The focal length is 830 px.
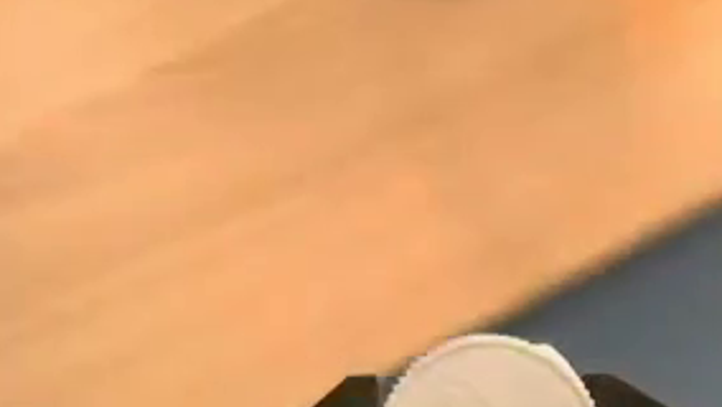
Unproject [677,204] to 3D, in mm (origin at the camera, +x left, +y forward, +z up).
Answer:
(-94, 237, 0)

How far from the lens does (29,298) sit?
255 millimetres

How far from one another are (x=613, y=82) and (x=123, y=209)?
0.515 feet

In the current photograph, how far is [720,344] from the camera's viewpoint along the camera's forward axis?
26.1cm

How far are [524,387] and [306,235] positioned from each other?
0.541 feet

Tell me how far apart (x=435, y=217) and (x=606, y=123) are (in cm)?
6.0

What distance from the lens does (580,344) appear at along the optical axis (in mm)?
267

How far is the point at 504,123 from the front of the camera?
25.5cm

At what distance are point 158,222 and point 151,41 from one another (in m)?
0.064

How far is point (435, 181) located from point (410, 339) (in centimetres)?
4.9

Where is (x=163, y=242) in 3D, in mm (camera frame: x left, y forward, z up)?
(59, 255, -12)

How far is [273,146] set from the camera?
262mm

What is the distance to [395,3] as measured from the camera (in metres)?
0.276

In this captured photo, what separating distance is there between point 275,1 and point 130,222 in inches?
3.43

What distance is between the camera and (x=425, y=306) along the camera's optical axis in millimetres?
237

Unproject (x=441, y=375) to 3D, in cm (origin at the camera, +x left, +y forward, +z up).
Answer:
(-0.9, 9.0, -1.9)

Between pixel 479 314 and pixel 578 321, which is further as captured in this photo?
pixel 578 321

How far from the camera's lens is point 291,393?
23.3 centimetres

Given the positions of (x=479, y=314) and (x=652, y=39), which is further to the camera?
(x=652, y=39)

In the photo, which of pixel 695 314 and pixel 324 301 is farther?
pixel 695 314

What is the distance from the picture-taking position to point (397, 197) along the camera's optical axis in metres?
0.251
